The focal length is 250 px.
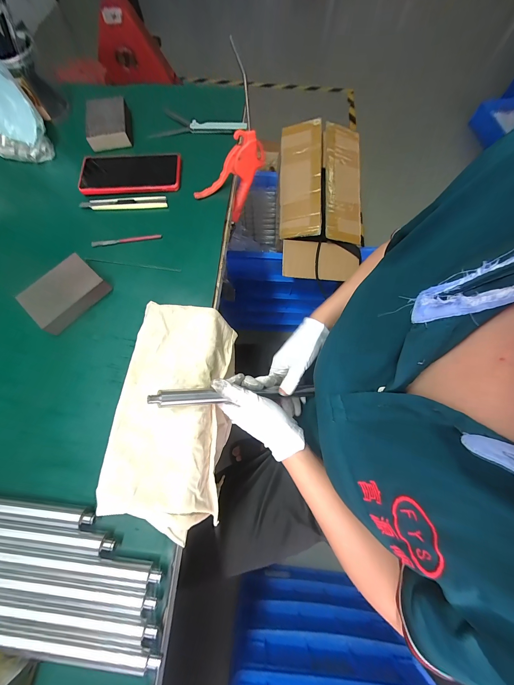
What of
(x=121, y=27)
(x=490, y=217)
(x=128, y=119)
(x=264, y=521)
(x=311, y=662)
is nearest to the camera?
(x=490, y=217)

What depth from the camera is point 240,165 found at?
38.5cm

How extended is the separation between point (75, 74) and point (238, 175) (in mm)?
1331

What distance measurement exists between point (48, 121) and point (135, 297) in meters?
0.39

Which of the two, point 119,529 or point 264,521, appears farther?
point 264,521

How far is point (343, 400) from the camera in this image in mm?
238

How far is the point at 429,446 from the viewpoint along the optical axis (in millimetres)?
175

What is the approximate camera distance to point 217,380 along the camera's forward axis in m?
0.30

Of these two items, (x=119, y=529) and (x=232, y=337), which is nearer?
(x=119, y=529)

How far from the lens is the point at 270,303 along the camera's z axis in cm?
88.2

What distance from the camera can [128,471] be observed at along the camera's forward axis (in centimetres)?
26.6

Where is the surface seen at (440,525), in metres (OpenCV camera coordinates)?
(0.123, 0.123, 0.166)

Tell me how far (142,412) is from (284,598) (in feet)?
2.44

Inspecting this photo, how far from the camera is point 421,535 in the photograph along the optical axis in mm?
174

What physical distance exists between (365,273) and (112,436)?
15.65 inches

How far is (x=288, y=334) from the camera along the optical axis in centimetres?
111.5

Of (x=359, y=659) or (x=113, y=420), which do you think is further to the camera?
(x=359, y=659)

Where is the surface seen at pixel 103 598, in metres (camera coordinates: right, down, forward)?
(-0.145, 0.242, 0.235)

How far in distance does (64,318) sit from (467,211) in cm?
43.5

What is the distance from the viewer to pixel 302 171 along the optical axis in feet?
1.95

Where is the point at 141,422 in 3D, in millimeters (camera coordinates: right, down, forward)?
(-132, 92, 285)

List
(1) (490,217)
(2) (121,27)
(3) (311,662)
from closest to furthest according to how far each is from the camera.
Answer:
(1) (490,217)
(3) (311,662)
(2) (121,27)

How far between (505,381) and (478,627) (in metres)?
0.16
